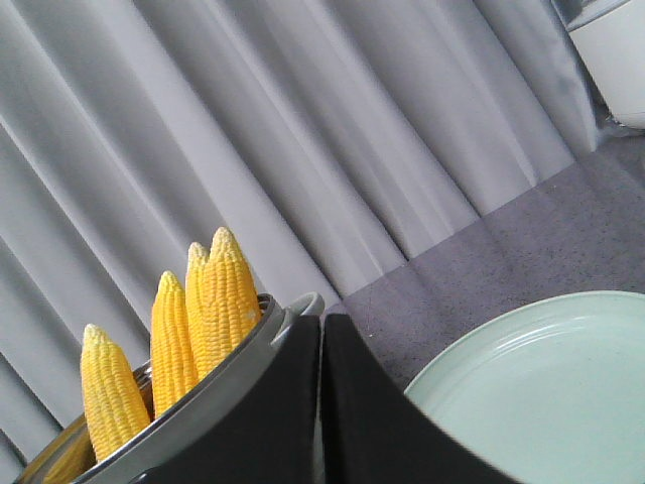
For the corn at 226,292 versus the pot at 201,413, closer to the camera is the pot.
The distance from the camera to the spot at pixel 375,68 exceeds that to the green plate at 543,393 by 41.5 cm.
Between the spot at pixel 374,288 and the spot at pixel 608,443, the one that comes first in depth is the spot at pixel 608,443.
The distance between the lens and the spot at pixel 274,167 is 79.1 cm.
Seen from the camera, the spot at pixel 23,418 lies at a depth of 94.6 cm.
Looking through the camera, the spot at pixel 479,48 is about 69.6 cm away.
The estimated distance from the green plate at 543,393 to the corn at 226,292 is 23.2 cm.
